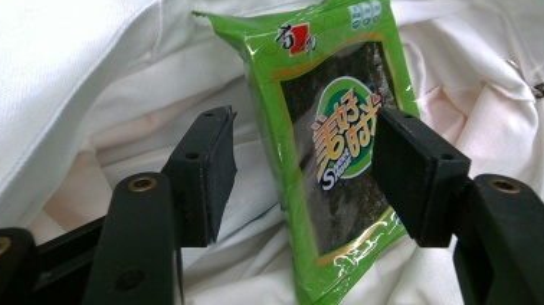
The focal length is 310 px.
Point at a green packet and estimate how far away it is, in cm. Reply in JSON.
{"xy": [320, 51], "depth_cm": 14.0}
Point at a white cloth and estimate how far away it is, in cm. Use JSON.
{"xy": [104, 66], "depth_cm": 10.4}
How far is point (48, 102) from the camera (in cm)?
10.8
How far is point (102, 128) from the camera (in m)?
0.126
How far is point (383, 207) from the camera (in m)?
0.167
